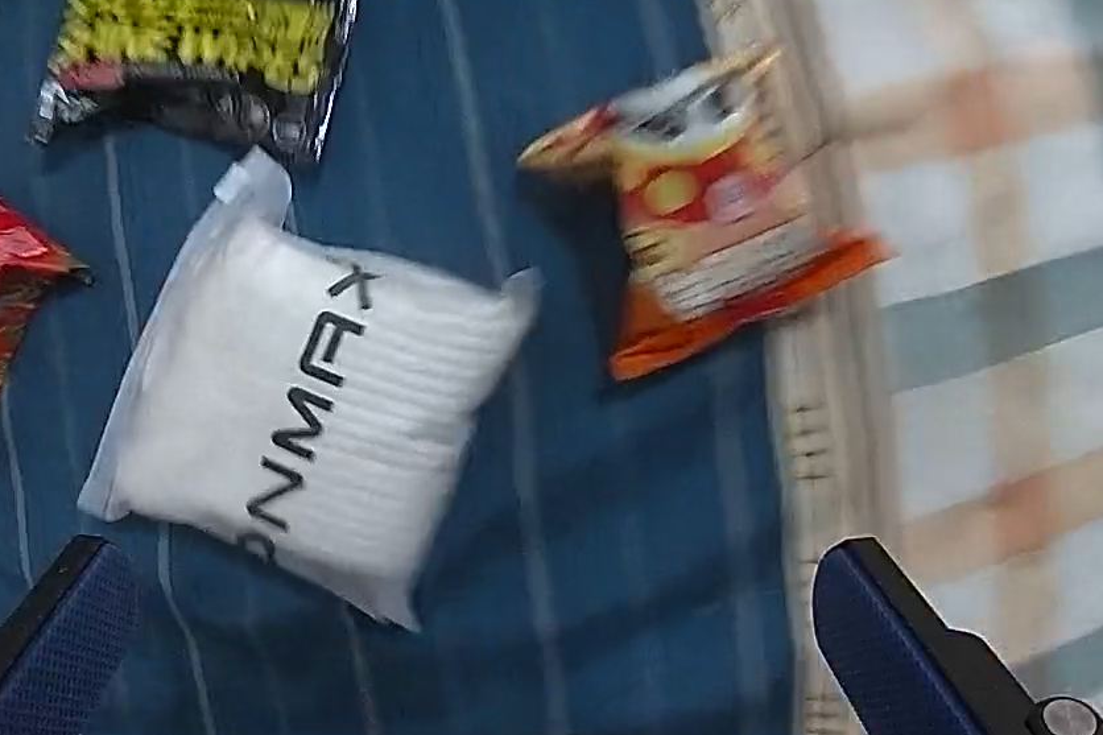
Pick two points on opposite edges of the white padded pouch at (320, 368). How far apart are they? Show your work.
True span ≈ 9.8 cm
Endpoints: (252, 553), (365, 251)
Span in the image = √((365 − 252)² + (553 − 251)²) = 322 px
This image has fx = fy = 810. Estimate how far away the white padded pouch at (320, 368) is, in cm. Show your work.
Depth = focal length × true span ÷ span in the image = 810 × 9.8 ÷ 322 = 24.7 cm
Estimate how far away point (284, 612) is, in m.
0.258
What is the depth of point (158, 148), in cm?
25.8
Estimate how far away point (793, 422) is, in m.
0.243
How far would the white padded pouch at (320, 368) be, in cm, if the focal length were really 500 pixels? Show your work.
Depth = focal length × true span ÷ span in the image = 500 × 9.8 ÷ 322 = 15.2 cm
